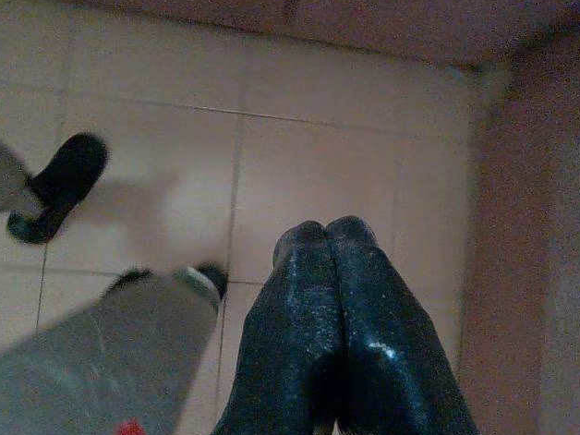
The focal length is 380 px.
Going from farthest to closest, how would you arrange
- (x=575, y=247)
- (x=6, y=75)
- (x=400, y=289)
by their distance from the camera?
(x=6, y=75)
(x=575, y=247)
(x=400, y=289)

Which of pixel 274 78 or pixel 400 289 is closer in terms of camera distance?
pixel 400 289

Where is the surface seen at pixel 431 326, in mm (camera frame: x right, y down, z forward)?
(25, 19, 65)

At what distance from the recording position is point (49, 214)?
57.0 cm

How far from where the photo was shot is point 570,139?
1.437 ft

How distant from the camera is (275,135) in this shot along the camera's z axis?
0.64 metres

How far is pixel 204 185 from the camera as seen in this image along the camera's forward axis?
2.052ft

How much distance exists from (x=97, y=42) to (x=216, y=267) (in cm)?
41.6

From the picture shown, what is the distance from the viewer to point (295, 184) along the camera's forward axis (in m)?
0.65

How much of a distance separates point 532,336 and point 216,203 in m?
0.49

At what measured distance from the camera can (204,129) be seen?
0.62 meters

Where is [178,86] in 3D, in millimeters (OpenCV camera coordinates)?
(-187, -220, 616)

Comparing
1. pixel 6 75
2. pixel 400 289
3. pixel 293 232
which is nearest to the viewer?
pixel 400 289

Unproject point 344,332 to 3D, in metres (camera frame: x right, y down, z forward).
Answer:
(0.009, 0.019, 0.061)

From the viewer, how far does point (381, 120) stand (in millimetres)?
670

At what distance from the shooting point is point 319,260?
0.232 ft

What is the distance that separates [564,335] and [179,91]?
63.8 cm

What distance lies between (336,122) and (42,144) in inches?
19.29

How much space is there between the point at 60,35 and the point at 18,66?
0.267ft

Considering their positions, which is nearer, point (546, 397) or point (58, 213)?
point (546, 397)

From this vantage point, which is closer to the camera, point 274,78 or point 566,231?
point 566,231

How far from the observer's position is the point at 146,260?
617mm

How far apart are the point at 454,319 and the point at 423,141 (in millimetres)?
330
